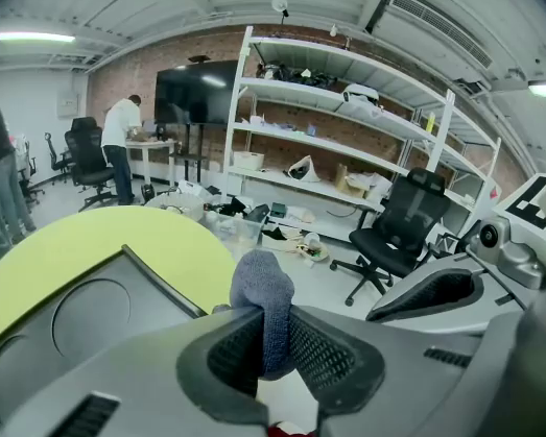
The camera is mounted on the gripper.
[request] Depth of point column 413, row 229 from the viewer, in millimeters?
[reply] 1083 mm
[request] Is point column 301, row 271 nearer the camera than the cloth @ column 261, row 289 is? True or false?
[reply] False
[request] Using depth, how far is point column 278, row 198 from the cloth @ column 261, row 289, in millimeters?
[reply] 2292 mm
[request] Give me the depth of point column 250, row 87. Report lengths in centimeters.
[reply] 136.9 cm
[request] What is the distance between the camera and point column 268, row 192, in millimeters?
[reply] 2346 mm
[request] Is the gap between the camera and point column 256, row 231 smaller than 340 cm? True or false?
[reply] True
